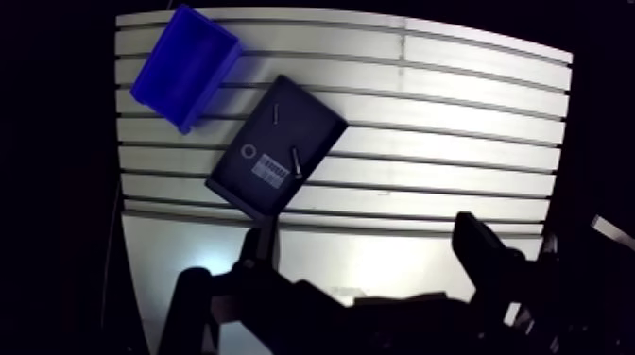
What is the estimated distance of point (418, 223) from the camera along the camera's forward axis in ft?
1.95

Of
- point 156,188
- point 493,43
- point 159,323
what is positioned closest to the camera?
point 493,43

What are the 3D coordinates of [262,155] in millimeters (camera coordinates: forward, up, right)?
(564, 40, -65)

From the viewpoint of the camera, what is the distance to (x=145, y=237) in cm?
61.2

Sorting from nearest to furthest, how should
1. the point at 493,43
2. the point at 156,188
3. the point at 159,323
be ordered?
the point at 493,43, the point at 156,188, the point at 159,323

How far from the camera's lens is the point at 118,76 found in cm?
54.0

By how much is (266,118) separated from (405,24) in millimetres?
261

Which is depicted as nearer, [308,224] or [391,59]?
[391,59]

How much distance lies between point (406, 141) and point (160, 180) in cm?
41.6

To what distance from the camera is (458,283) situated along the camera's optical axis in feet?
2.03

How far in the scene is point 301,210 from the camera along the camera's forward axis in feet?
1.96

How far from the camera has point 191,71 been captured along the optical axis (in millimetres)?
532

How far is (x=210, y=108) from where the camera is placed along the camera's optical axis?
1.812 ft

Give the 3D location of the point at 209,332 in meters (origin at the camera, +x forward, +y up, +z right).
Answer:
(0.099, -0.045, -0.028)

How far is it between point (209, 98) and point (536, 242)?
64.1 centimetres

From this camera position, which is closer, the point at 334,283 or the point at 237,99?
the point at 237,99

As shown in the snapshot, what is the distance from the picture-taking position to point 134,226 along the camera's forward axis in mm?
606

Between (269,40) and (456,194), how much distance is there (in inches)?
15.54

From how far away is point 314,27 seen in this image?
50.8cm

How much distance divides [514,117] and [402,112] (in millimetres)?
204

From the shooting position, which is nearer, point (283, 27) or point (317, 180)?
point (283, 27)

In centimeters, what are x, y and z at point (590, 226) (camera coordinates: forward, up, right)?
(155.2, -25.2, 160.3)

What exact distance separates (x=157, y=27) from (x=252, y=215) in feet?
1.14
